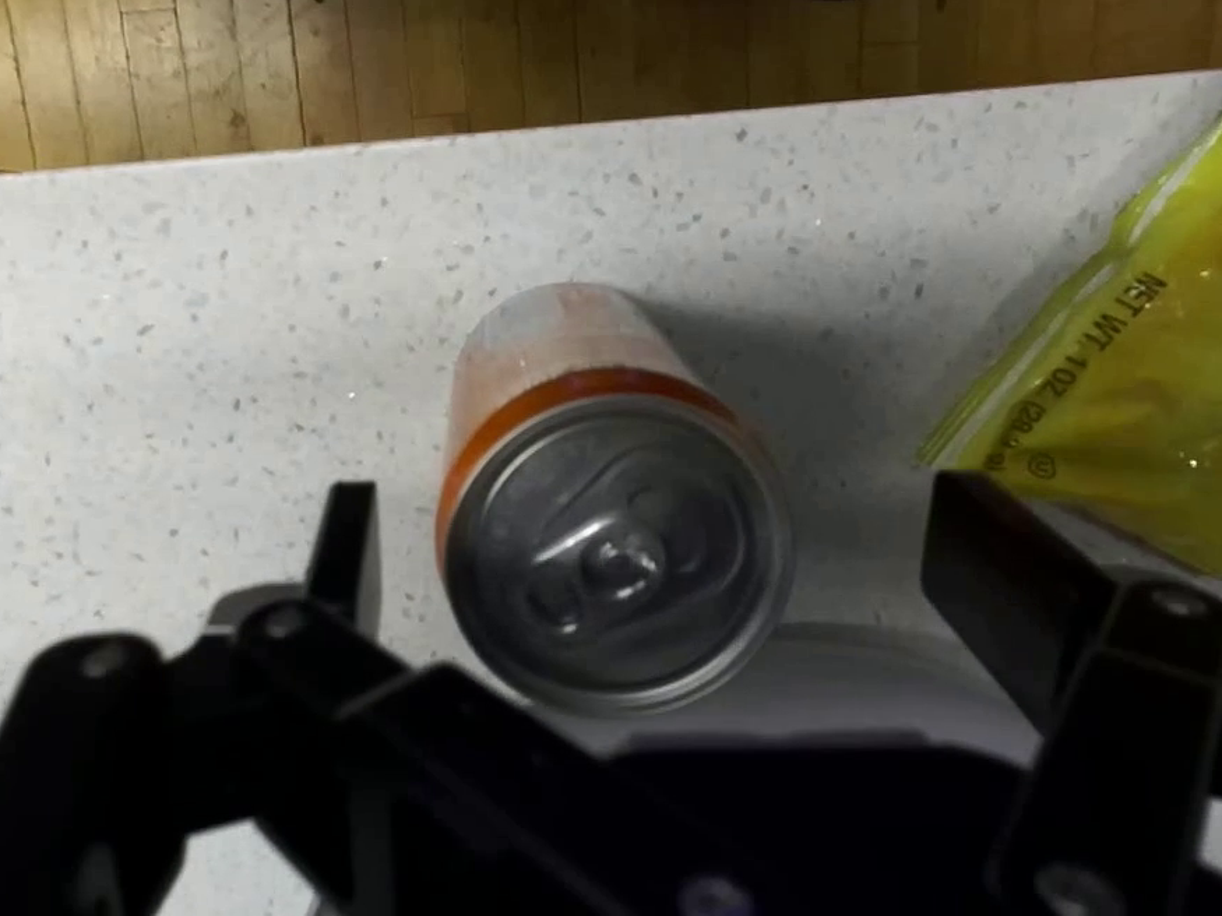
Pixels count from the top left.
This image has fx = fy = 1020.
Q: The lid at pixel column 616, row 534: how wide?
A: I'd estimate 5.6 cm.
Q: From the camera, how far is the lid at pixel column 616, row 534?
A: The depth is 16.2 cm.
